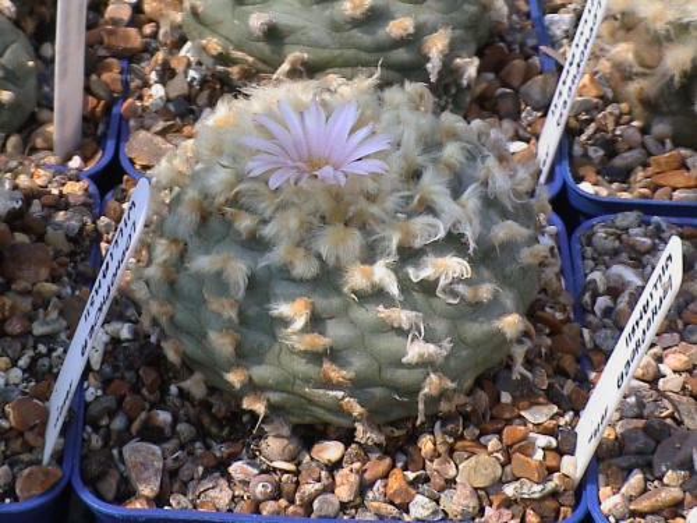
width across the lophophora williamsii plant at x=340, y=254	71 millimeters.
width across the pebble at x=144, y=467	7 millimeters.
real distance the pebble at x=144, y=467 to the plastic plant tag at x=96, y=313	37 millimeters.
